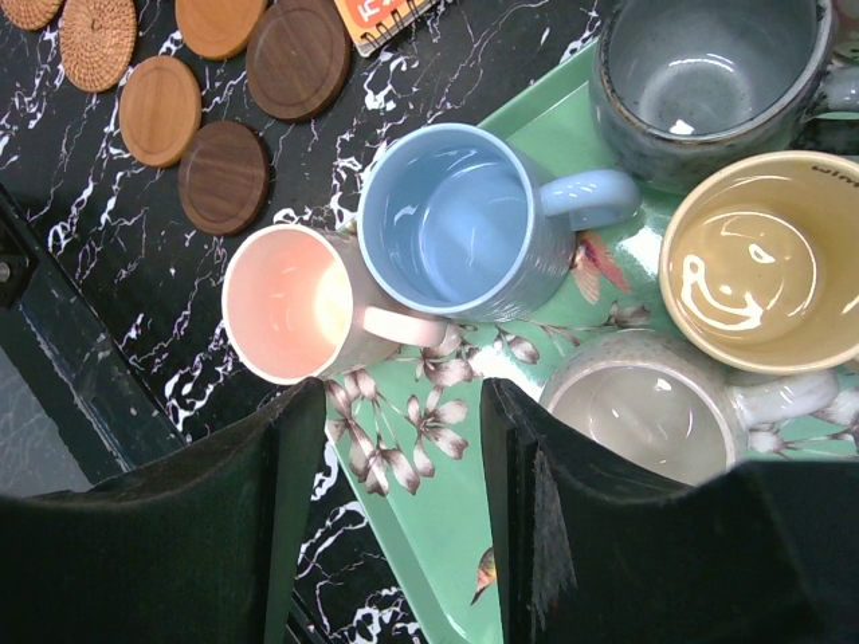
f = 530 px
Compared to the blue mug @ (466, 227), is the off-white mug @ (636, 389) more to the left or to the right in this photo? right
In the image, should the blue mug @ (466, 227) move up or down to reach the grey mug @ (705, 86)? up
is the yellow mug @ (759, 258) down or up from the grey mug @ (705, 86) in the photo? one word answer down
